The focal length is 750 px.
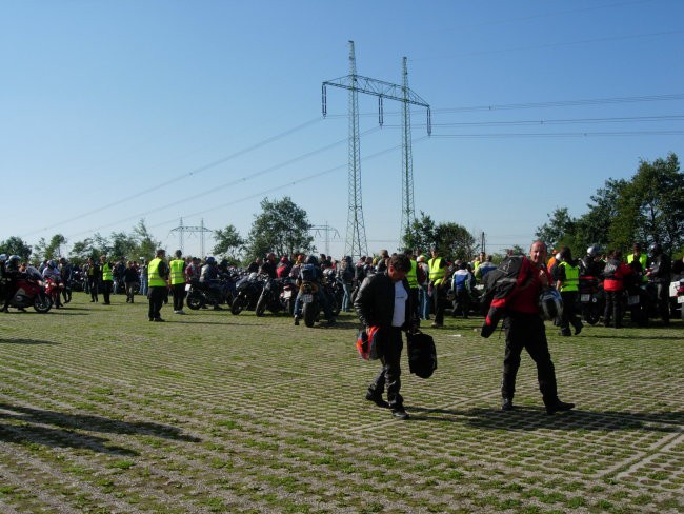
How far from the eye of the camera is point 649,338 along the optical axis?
14375 millimetres

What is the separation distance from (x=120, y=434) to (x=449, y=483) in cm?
300

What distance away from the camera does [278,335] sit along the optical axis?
49.4ft

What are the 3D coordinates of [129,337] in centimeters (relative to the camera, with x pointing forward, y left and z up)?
(1470, 417, -158)

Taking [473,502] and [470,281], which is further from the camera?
[470,281]

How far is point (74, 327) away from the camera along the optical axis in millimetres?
17156

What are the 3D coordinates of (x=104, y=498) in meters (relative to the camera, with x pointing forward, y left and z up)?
(4.78, 1.52, -1.55)

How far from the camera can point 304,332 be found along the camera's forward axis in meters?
15.8

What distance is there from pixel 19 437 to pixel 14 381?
3162 millimetres

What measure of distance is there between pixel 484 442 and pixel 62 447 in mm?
3467

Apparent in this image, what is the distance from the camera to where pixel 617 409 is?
7621 mm

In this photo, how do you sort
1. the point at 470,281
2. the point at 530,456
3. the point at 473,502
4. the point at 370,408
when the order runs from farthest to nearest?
the point at 470,281 → the point at 370,408 → the point at 530,456 → the point at 473,502

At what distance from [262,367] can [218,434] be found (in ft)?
13.5

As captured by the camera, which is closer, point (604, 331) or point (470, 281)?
point (604, 331)

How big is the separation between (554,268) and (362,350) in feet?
28.1

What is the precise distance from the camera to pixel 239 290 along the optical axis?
20891mm

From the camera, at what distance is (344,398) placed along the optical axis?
324 inches

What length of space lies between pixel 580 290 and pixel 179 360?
9927 mm

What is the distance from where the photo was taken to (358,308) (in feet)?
25.0

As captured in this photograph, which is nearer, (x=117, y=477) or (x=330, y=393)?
(x=117, y=477)

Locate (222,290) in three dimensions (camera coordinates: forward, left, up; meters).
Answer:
(23.66, 3.78, -1.05)

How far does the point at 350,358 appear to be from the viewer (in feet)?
37.8

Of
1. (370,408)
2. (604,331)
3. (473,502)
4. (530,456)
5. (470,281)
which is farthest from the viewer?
(470,281)
